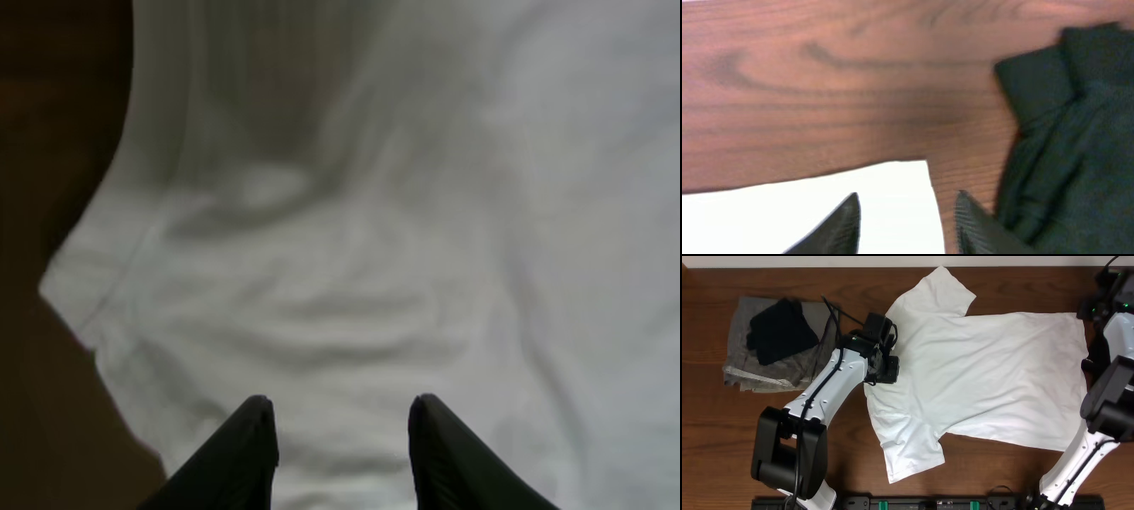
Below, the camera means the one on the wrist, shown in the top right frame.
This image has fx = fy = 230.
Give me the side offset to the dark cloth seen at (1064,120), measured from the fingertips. 5.4 inches to the right
